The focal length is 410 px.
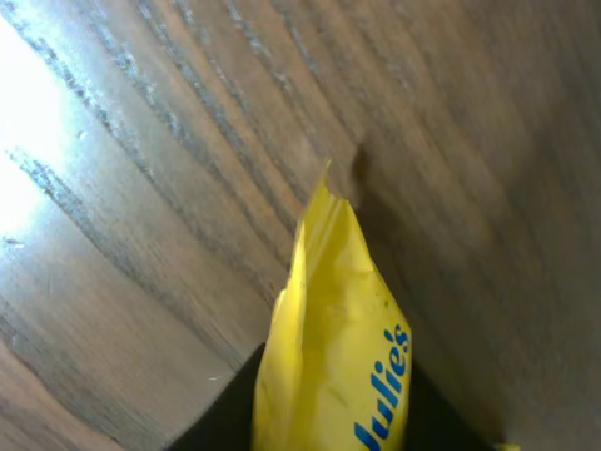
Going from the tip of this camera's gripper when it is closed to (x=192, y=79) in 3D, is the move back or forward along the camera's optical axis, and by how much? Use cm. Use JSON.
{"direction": "back", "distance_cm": 1.8}

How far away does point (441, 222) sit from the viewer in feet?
0.300

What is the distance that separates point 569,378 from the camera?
11.3cm

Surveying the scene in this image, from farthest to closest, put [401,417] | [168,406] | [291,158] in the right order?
[168,406] > [291,158] > [401,417]

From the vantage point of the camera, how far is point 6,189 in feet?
0.269

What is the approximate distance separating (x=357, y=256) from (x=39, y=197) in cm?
6.4

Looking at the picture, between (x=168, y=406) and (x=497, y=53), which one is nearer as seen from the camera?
(x=497, y=53)

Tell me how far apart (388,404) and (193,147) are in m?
0.059

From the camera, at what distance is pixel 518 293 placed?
0.100 metres

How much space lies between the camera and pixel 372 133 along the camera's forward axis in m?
0.083

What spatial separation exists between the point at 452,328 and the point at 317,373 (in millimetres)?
51

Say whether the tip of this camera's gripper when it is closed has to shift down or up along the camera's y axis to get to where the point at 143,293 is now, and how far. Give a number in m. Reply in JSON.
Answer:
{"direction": "up", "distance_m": 0.019}

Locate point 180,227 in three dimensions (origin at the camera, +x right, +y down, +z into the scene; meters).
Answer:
(-0.025, 0.000, 0.087)

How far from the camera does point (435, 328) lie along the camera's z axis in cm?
10.3

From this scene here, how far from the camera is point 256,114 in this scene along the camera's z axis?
0.080 m

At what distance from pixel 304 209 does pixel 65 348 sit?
64 mm

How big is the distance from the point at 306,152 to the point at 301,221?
1.4 cm

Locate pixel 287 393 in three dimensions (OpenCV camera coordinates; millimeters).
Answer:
(-2, 27, 66)

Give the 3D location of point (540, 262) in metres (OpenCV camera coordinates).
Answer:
(0.060, 0.009, 0.097)

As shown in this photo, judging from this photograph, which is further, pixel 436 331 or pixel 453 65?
pixel 436 331

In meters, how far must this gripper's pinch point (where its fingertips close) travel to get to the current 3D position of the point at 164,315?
0.039

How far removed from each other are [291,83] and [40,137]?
0.048 meters

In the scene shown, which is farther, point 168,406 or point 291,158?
point 168,406

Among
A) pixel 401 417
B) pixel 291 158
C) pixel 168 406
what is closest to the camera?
pixel 401 417

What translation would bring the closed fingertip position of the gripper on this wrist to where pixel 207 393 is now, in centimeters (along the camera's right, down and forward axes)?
(-2.9, 0.8, 1.0)

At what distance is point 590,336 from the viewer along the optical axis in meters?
0.108

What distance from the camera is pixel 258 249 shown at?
9.1 cm
